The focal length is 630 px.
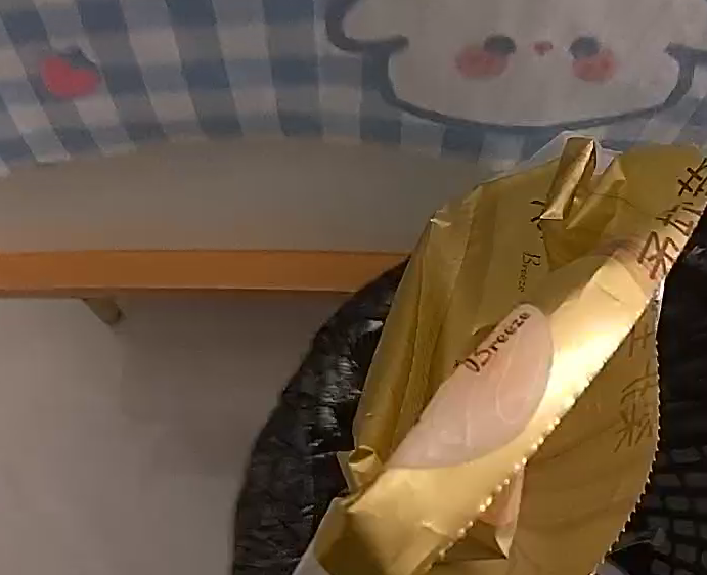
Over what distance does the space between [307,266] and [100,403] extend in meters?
0.263

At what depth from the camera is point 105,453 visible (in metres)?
0.490

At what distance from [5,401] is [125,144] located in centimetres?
39.3

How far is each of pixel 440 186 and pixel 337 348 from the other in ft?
0.355

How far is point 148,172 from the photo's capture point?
0.989ft

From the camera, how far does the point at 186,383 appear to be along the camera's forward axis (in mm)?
516

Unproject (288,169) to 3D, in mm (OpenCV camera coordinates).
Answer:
(-31, -57, 296)

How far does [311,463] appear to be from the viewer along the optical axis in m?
0.220

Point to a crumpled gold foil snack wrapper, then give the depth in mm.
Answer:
(500, 431), 57 mm

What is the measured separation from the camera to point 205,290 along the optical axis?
374 mm

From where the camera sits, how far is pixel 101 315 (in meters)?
0.524

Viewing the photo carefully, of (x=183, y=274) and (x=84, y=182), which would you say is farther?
(x=183, y=274)

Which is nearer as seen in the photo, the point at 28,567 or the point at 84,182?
the point at 84,182

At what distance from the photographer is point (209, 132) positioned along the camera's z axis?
23.0 centimetres

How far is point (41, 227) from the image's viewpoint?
350 mm

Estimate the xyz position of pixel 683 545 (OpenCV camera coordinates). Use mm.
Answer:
(211, 161, 337)

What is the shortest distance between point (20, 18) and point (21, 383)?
1.423ft

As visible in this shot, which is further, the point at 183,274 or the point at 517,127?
the point at 183,274
